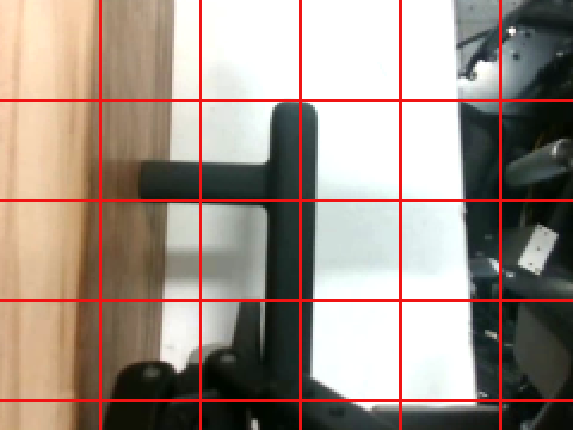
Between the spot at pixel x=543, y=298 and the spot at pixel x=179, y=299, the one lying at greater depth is the spot at pixel x=543, y=298.
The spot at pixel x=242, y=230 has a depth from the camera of 25.6 centimetres.
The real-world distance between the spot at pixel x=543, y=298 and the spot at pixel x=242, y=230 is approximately 59.7 centimetres.
